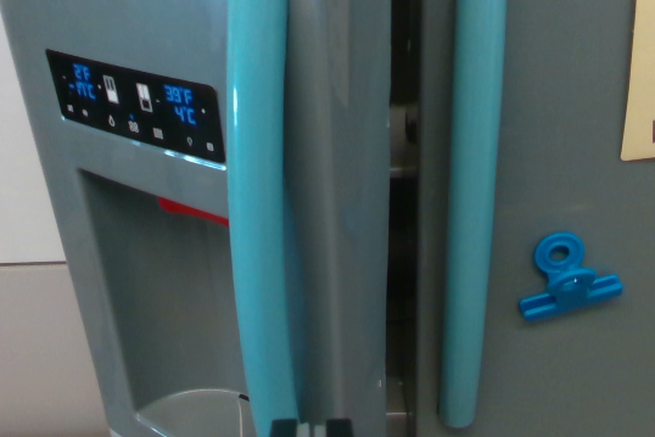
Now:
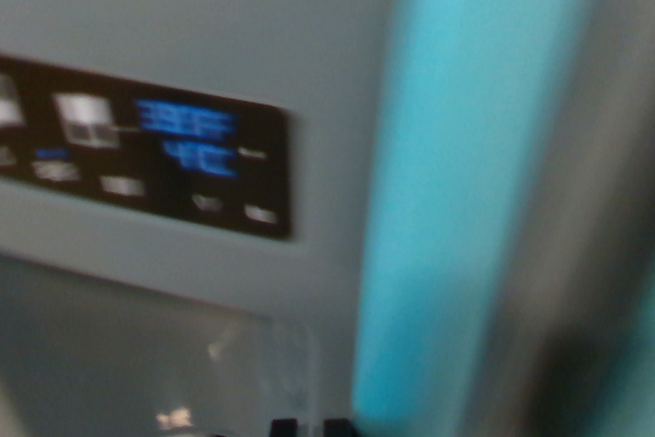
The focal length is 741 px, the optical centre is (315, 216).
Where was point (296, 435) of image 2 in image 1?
on the gripper
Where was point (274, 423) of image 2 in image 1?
on the gripper
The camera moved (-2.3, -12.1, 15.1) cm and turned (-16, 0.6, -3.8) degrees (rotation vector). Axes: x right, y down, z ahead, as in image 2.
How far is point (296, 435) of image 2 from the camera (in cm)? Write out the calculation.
Match in image 1: it moves with the camera, so can't triangulate
Depth ≈ 14.3 cm
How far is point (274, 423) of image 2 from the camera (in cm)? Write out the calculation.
Match in image 1: it moves with the camera, so can't triangulate
Depth ≈ 14.9 cm
